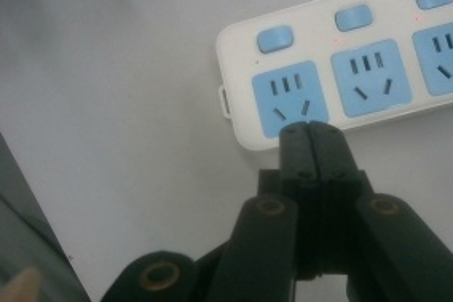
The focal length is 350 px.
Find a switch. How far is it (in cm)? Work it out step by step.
Position in the image: (275, 37)
Endpoints: (257, 45), (292, 33)
Size in pixels = sqrt((292 - 257)^2 + (45 - 33)^2) = 37 px
True size ≈ 1.9 cm
Depth = focal length * true size / size in pixels = 350 * 1.9 / 37 = 18.0 cm
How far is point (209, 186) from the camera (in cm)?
20.9
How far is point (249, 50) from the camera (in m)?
0.18
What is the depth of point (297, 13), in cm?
18.2
